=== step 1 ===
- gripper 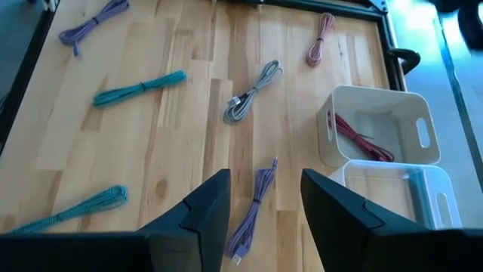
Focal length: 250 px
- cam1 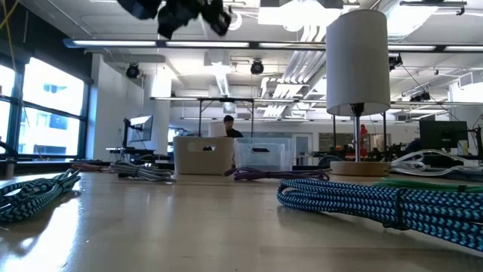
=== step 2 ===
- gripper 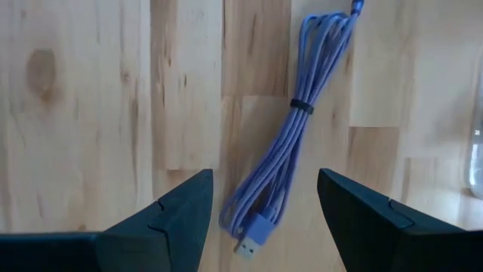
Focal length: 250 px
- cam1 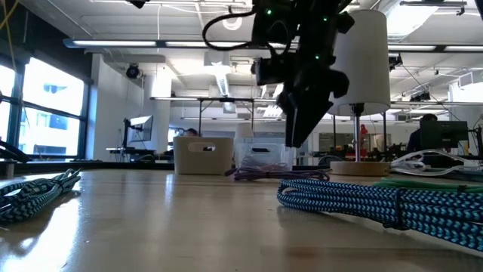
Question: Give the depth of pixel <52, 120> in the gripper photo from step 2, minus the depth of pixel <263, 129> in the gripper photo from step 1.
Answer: -322 mm

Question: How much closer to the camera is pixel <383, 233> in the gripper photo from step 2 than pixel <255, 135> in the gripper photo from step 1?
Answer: 404 mm

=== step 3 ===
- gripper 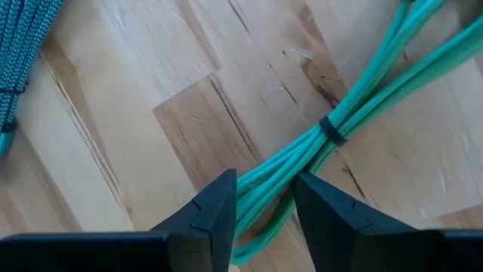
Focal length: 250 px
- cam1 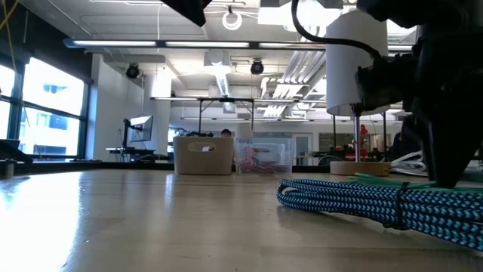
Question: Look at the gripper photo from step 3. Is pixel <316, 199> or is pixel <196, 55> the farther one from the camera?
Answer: pixel <196, 55>

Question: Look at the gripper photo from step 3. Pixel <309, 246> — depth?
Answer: ~88 mm

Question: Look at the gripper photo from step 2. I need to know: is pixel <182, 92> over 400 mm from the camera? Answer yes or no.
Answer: no

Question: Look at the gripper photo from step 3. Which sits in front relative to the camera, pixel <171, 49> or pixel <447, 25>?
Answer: pixel <447, 25>

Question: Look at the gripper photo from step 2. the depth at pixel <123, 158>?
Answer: ~160 mm

